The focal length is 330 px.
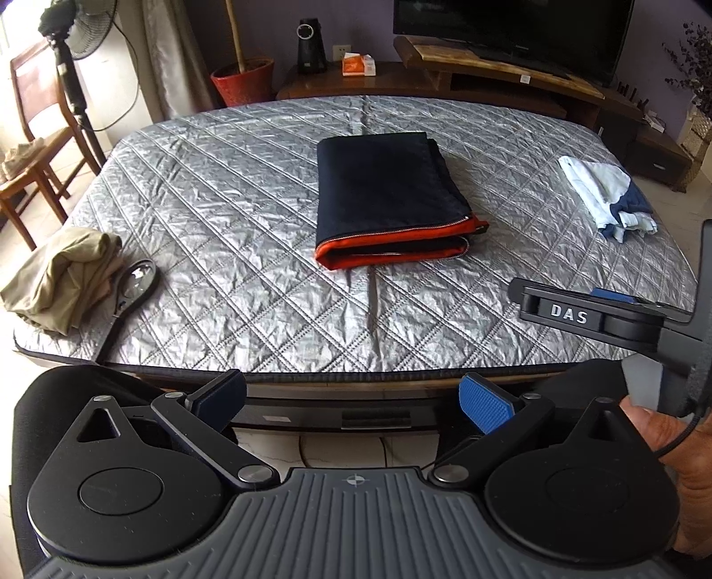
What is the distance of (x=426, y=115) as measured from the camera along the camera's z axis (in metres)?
0.62

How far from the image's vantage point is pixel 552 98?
1.05 meters

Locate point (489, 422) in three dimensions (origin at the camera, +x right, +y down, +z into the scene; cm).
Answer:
(4.9, 4.4, 10.8)

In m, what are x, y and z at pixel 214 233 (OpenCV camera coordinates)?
(-0.196, -0.092, 0.431)

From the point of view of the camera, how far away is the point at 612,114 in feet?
3.09

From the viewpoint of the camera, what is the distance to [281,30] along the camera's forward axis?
1086 mm

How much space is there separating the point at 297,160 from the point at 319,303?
11.56 inches

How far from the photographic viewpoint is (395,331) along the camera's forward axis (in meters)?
0.34

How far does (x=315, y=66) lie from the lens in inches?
43.11

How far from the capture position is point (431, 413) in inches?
18.81

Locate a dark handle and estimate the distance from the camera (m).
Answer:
(134, 290), 0.370 m

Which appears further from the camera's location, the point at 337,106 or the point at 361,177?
the point at 337,106

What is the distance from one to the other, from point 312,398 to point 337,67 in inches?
53.14

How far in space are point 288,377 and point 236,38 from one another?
120.3cm

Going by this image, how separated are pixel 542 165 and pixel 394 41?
107.7 cm

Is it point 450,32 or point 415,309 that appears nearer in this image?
point 415,309

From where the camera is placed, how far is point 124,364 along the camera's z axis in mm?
320

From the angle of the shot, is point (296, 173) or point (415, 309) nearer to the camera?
point (415, 309)
